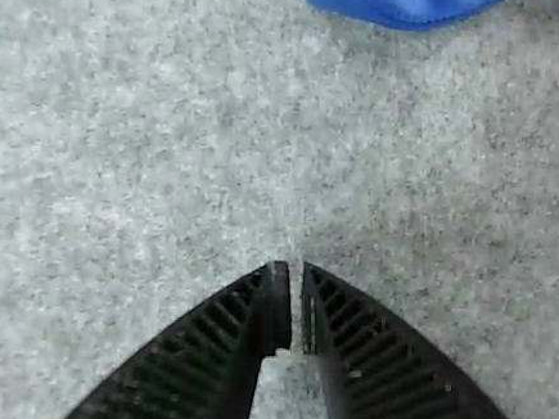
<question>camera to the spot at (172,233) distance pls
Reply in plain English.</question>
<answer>It's about 14 centimetres away.</answer>
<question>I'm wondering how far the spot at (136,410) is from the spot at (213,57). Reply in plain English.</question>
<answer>~9 centimetres</answer>
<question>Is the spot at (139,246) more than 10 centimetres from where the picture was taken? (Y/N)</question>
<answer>Y</answer>
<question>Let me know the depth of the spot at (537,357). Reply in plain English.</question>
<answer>That's 13 centimetres.</answer>
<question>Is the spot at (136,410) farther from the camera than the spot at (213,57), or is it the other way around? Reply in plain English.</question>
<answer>the spot at (213,57)</answer>
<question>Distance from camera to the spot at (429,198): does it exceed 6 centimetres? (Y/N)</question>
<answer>Y</answer>
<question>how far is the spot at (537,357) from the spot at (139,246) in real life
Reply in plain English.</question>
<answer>About 10 centimetres, straight-line.</answer>
